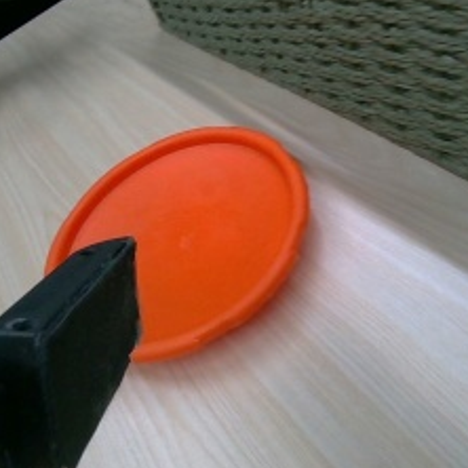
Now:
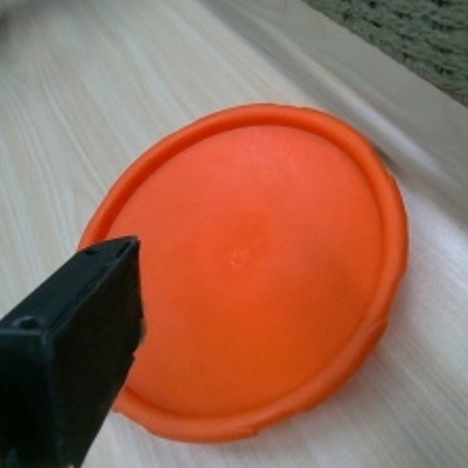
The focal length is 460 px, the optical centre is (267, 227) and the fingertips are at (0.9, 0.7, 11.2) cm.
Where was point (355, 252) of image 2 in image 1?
[272, 218]
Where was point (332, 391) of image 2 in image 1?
[257, 305]
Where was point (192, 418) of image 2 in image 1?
[151, 342]
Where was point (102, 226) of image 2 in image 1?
[68, 236]
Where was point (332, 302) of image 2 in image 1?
[257, 255]
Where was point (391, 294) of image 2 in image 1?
[298, 233]
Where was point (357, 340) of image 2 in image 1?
[275, 265]
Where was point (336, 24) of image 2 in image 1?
[256, 76]
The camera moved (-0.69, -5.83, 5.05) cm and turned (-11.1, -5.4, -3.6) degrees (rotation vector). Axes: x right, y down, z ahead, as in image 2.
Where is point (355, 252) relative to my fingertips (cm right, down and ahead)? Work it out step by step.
Match in image 1: (272, 218)
Lens distortion: small
Without the rotation = (272, 218) rotated by (11.1, 5.4, 3.6) degrees = (320, 129)
Shift in y = 129 - 252 = -123 px
Pixels from centre = 129 - 227 = -98 px
Depth = (focal length * move down - pixels from centre * move ahead) / shift = (460 * (-5.83) - (-98) * 5.05) / (-123) = (-2681.8 - (-494.9)) / (-123) = -2186.9 / (-123) = 17.8 cm
Right of the camera = (x - centre x) * depth / focal length = (355 - 267) * 17.8 / 460 = 3.4 cm
Down from the camera = (y - centre y) * depth / focal length = (252 - 227) * 17.8 / 460 = 1.0 cm
Offset = (right, down, depth) - fingertips = (3.4, 1.0, 17.8) - (0.9, 0.7, 11.2) = (2.5, 0.3, 6.6) cm
Would the fingertips close on that exact spot? no
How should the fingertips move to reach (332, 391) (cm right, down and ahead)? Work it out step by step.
Match in image 1: (257, 305)
Lens distortion: small
Without the rotation = (257, 305) rotated by (11.1, 5.4, 3.6) degrees = (298, 216)
Shift in y = 216 - 391 = -175 px
Pixels from centre = 216 - 227 = -11 px
Depth = (focal length * move down - pixels from centre * move ahead) / shift = (460 * (-5.83) - (-11) * 5.05) / (-175) = (-2681.8 - (-55.55)) / (-175) = -2626.25 / (-175) = 15.0 cm
Right of the camera = (x - centre x) * depth / focal length = (332 - 267) * 15.0 / 460 = 2.1 cm
Down from the camera = (y - centre y) * depth / focal length = (391 - 227) * 15.0 / 460 = 5.3 cm
Offset = (right, down, depth) - fingertips = (2.1, 5.3, 15.0) - (0.9, 0.7, 11.2) = (1.2, 4.6, 3.8) cm
Would the fingertips close on that exact spot? no
